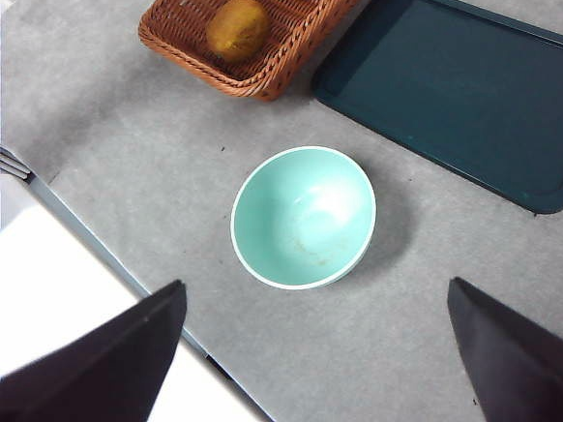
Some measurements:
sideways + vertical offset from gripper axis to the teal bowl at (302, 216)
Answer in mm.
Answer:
The gripper should go 14 mm left and 98 mm down.
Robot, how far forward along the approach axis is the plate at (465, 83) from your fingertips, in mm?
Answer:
Estimated 313 mm.
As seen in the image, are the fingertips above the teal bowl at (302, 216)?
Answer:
No.
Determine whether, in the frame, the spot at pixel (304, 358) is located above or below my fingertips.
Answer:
In the frame, the spot at pixel (304, 358) is below the fingertips.
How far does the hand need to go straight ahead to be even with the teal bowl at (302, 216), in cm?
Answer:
About 26.2 cm, forward only.
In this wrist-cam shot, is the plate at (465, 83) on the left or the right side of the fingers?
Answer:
Right, judging by the image.
